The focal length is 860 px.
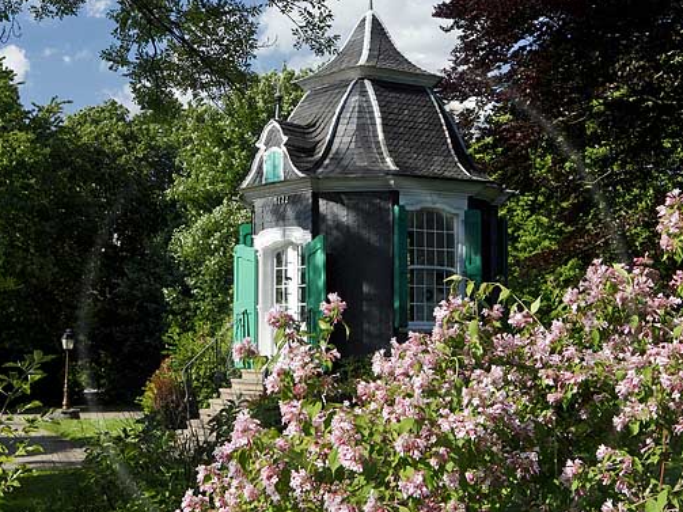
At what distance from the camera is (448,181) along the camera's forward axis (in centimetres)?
1457

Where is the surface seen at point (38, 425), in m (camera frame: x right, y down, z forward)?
(-1.41, 0.79, 3.94)

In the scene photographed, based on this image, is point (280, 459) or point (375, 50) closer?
point (280, 459)

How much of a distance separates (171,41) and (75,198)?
1929cm

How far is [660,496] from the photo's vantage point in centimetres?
234

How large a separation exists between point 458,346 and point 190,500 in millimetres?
1212

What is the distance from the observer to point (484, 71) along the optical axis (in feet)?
48.9

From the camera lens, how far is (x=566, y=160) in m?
14.7

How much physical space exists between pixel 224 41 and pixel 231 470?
7287 millimetres

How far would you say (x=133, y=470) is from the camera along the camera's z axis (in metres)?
4.80

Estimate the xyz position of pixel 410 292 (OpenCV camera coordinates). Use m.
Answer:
(1.16, 0.62, 14.36)

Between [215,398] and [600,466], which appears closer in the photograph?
[600,466]

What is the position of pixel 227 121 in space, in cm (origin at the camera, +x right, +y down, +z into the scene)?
(-307, -357, 2338)

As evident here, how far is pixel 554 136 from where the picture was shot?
14.2m

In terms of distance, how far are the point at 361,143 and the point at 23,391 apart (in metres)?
11.3

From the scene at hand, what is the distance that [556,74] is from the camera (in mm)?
13850

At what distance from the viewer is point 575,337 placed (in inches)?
132

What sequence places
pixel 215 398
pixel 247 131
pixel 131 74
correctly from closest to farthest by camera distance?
pixel 131 74 → pixel 215 398 → pixel 247 131

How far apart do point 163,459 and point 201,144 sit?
19817mm

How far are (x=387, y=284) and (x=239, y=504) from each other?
1100cm

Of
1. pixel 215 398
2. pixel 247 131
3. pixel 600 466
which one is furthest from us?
pixel 247 131

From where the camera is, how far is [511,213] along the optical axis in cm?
2259

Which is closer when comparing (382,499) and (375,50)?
(382,499)
